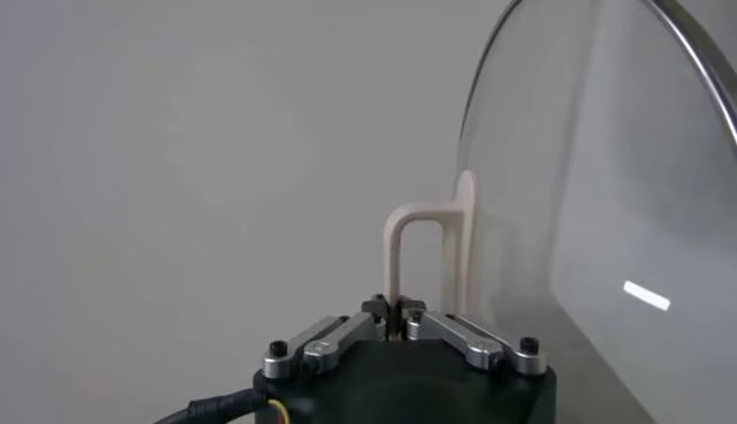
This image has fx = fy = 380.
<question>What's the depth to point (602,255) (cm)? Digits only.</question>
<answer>44.8</answer>
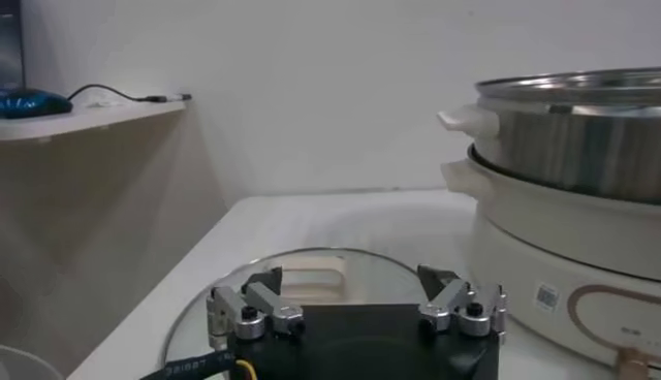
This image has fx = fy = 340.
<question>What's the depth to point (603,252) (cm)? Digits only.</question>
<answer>24.6</answer>
